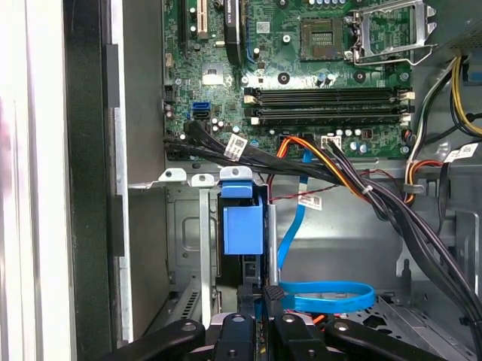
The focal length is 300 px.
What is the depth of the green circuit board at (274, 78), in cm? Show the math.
Actual size ≈ 24.6 cm
Edges: (164, 78), (410, 78)
Apparent size = 410 - 164 = 246 px
Depth = focal length · actual size / apparent size = 300 · 24.6 / 246 = 30.0 cm
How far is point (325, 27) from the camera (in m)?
0.294
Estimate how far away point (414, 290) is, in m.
0.298
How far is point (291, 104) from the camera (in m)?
0.289
